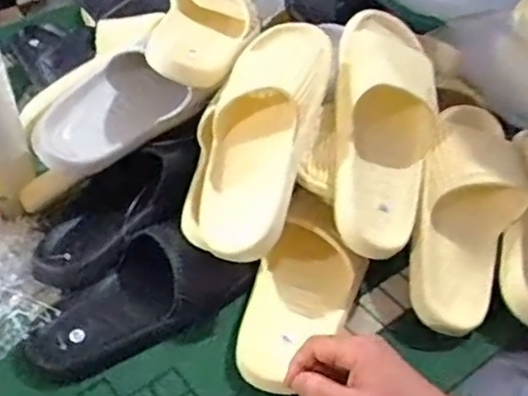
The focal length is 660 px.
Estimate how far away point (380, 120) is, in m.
0.604
